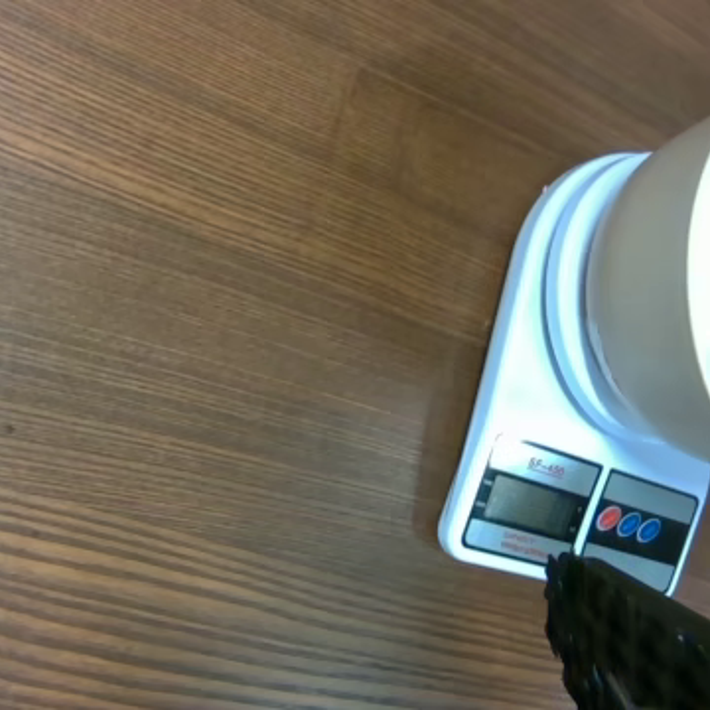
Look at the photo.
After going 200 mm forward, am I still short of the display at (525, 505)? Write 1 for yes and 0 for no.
0
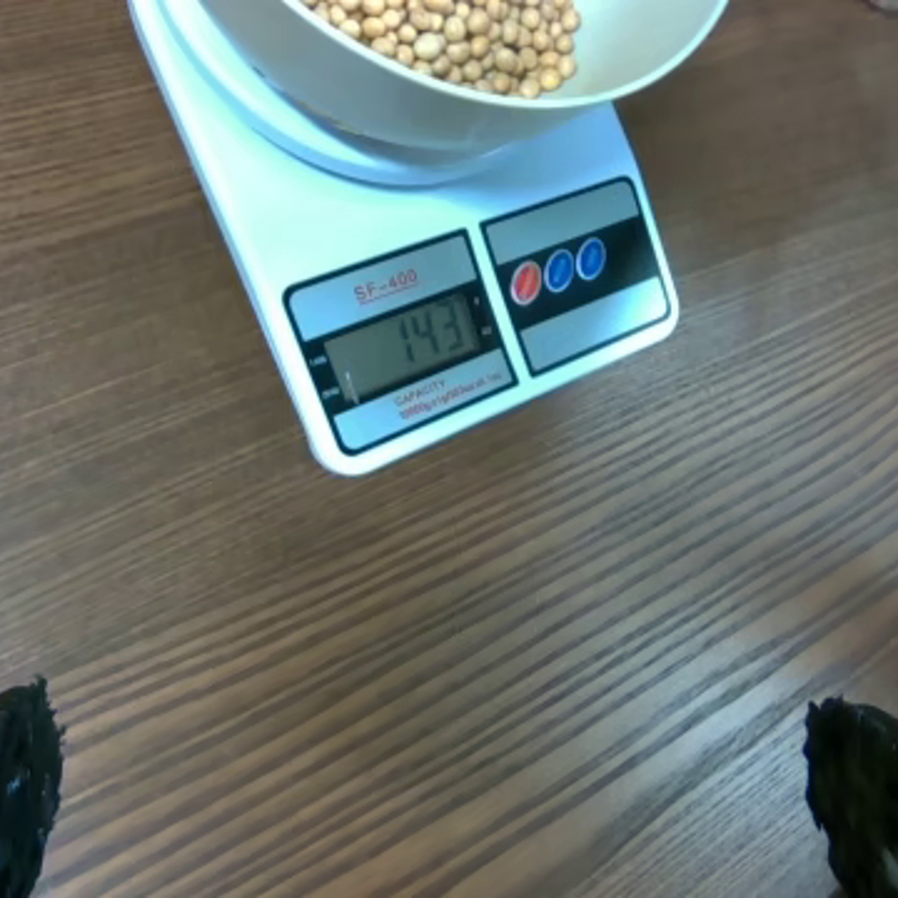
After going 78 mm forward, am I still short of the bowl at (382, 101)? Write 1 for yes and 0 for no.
1
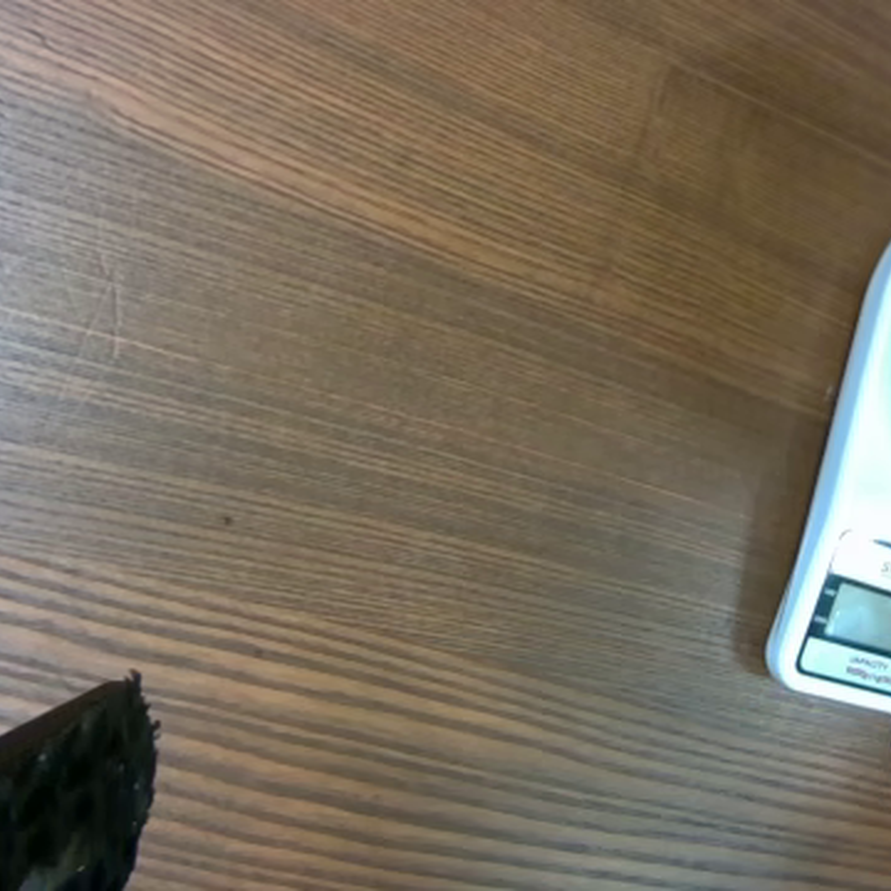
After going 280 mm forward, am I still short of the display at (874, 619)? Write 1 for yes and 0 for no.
0
